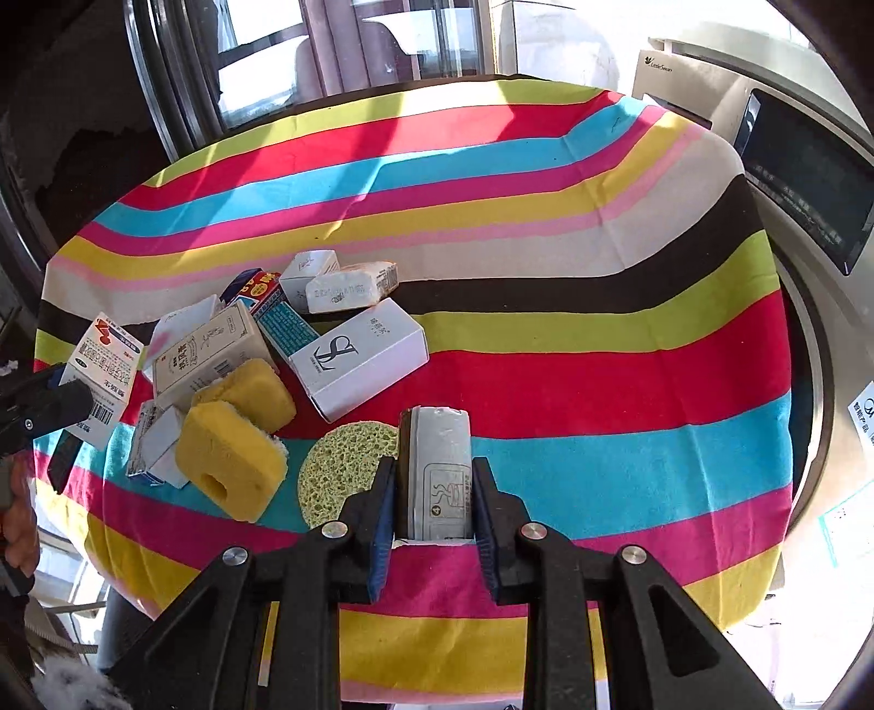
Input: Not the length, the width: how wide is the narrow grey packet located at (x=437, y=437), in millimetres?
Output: Approximately 24 millimetres.
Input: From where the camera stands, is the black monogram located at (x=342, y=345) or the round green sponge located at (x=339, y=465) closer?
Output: The nearer one is the round green sponge.
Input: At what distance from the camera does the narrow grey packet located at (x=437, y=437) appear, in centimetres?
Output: It's roughly 11 centimetres from the lens.
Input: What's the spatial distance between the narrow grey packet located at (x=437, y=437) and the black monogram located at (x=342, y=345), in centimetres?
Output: I'd say 12 centimetres.
